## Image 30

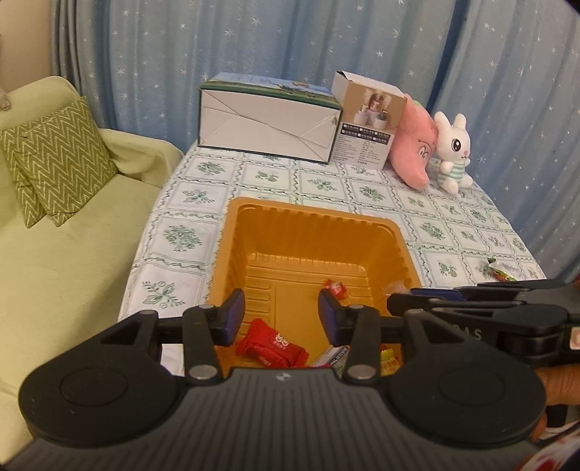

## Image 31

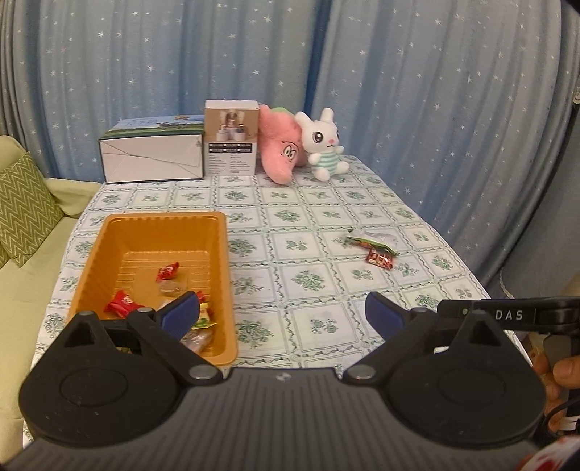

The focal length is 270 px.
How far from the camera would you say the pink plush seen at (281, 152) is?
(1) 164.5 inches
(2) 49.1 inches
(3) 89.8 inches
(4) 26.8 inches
(4) 26.8 inches
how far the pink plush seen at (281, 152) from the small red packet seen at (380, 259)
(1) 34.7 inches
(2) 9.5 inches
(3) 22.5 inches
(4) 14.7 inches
(4) 14.7 inches
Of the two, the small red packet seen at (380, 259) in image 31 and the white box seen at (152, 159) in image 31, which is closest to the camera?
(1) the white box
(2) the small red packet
(2) the small red packet
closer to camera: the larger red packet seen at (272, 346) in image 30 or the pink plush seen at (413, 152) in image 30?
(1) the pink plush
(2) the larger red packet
(2) the larger red packet
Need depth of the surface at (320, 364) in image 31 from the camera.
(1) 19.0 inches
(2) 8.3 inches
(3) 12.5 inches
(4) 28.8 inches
(3) 12.5 inches
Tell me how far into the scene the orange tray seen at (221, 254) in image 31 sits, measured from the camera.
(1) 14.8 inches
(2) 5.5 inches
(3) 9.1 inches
(1) 14.8 inches
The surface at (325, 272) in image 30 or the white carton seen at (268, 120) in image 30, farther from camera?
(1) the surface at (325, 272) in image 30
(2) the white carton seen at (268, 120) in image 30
(2) the white carton seen at (268, 120) in image 30
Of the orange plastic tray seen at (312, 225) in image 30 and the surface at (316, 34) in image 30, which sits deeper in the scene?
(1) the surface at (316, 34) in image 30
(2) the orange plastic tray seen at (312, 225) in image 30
(1) the surface at (316, 34) in image 30
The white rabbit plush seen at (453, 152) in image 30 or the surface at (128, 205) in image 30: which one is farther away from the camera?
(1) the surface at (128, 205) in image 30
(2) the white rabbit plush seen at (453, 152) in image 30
(1) the surface at (128, 205) in image 30
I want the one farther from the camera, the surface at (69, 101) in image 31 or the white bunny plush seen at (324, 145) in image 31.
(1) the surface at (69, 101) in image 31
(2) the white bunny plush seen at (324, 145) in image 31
(1) the surface at (69, 101) in image 31
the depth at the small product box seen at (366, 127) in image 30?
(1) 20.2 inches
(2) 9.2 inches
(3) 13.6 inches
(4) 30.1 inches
(1) 20.2 inches
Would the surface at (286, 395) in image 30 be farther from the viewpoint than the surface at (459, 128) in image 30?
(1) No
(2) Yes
(1) No
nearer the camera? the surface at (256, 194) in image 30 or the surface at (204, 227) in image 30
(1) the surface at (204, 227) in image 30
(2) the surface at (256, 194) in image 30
(1) the surface at (204, 227) in image 30
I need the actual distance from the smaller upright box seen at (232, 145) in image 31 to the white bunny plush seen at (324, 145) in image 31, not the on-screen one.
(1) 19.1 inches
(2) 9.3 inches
(2) 9.3 inches
